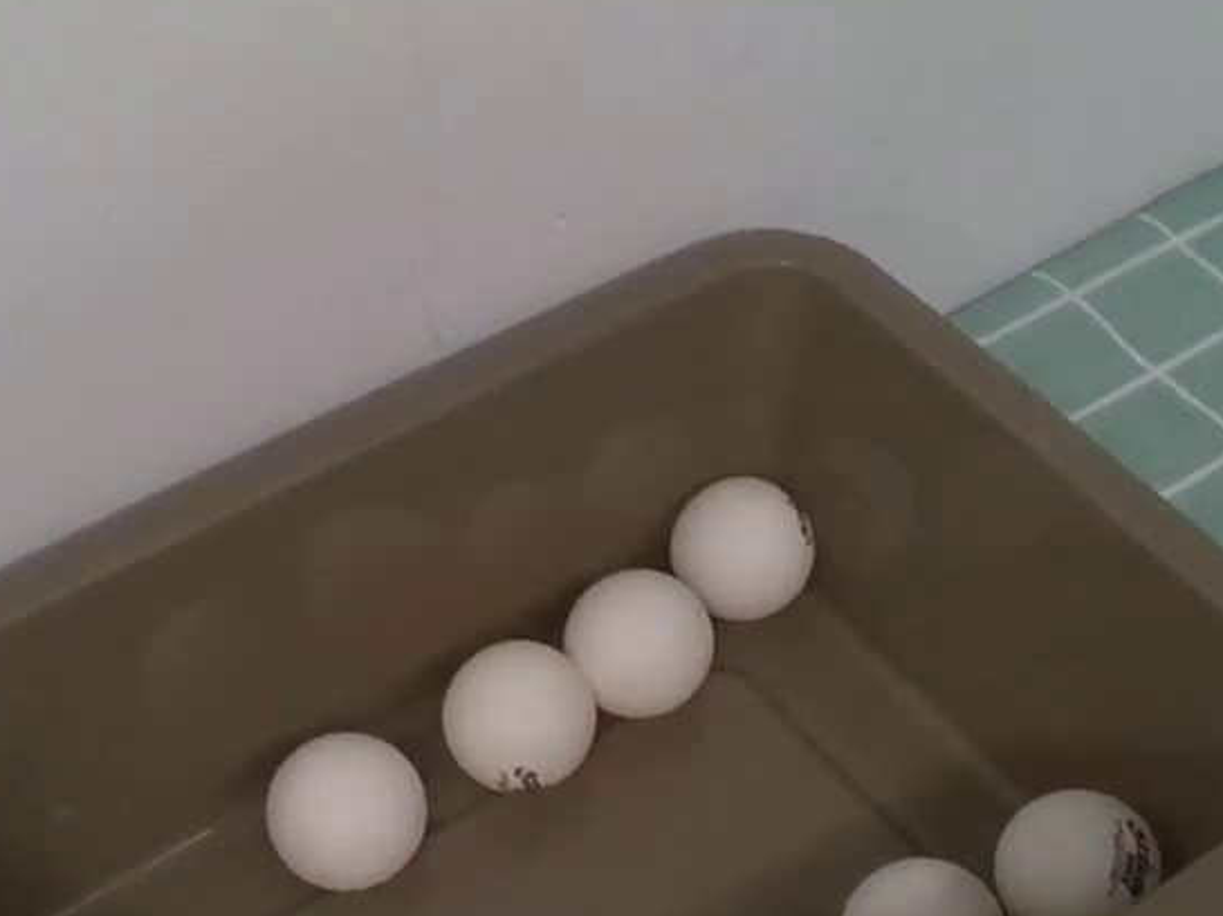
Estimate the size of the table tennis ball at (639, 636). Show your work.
Physical span ≈ 4.0 cm
Edge pixels: (603, 577), (681, 703)
Span in the image = √((681 − 603)² + (703 − 577)²) = 148 px
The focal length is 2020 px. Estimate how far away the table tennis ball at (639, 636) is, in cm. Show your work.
Distance from the camera = focal length × physical span ÷ span in the image = 2020 × 4.0 ÷ 148 = 54.6 cm
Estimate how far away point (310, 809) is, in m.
0.50
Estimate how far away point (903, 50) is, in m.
0.55
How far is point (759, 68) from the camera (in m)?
0.52
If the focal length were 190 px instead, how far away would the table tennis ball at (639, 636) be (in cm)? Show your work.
Distance from the camera = focal length × physical span ÷ span in the image = 190 × 4.0 ÷ 148 = 5.1 cm
